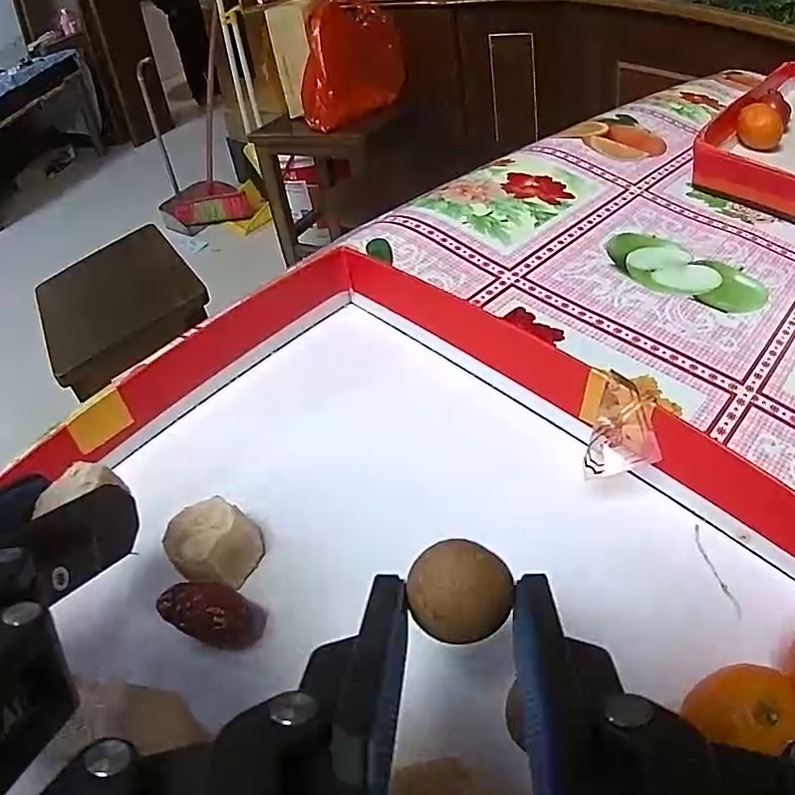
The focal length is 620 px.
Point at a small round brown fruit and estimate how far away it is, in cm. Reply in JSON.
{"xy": [459, 586], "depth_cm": 10.8}
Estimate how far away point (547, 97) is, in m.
1.18
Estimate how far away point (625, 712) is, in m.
0.07
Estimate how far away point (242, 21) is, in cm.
140.4
